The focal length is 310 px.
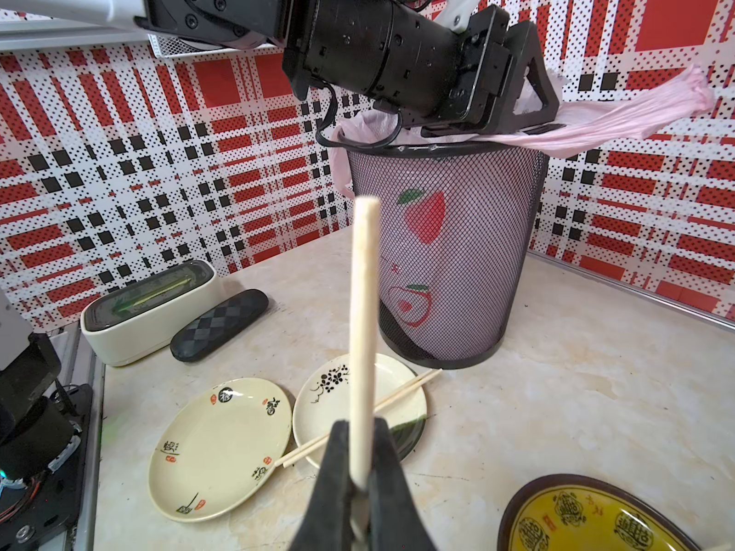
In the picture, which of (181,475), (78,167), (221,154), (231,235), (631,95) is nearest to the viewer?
(181,475)

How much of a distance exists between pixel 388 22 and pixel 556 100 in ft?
0.497

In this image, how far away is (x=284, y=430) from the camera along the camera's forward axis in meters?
0.348

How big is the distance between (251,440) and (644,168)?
2.160ft

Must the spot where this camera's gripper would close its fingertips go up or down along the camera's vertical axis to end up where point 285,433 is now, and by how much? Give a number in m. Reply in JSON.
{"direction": "down", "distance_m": 0.115}

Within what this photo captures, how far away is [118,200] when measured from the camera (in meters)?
0.552

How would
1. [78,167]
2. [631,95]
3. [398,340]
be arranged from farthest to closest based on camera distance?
[78,167], [631,95], [398,340]

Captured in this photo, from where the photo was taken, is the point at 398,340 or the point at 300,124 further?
the point at 300,124

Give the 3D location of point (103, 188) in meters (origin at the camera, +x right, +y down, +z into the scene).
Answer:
(-0.477, -0.146, 0.533)

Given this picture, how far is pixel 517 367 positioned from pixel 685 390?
0.170 meters

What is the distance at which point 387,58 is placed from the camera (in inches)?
8.40

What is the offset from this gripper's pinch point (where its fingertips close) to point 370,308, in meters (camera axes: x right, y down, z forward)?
(0.004, -0.043, -0.028)

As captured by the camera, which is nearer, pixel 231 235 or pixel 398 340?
pixel 398 340

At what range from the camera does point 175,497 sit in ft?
0.993

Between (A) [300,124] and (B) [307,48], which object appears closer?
(B) [307,48]

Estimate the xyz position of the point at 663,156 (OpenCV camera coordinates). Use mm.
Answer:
(428, -161, 462)

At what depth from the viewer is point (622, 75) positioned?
45.4cm

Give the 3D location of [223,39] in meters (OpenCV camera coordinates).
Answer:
(-0.090, -0.137, 0.186)

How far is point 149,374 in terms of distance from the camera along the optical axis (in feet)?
1.487

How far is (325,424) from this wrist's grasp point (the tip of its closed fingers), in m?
0.289

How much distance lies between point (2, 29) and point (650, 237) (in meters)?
0.986

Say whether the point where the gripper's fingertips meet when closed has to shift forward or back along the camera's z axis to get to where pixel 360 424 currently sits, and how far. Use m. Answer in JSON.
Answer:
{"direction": "back", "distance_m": 0.021}

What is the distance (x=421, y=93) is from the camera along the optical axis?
231 millimetres

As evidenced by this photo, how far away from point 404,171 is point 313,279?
0.385m

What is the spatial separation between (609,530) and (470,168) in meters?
0.300

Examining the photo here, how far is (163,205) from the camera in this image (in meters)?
0.598

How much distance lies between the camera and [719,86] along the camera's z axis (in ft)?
1.262
